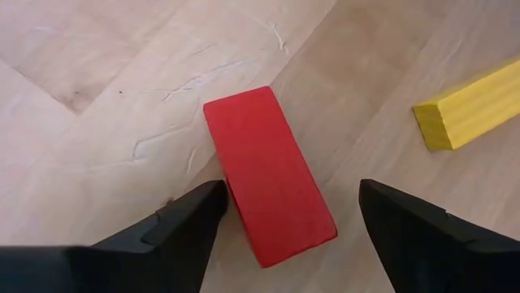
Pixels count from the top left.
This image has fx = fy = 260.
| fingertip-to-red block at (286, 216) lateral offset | left: 0.3 cm |
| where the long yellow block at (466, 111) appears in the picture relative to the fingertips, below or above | above |
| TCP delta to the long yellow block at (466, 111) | right: 7.4 cm, up: 3.4 cm, forward: 0.9 cm |
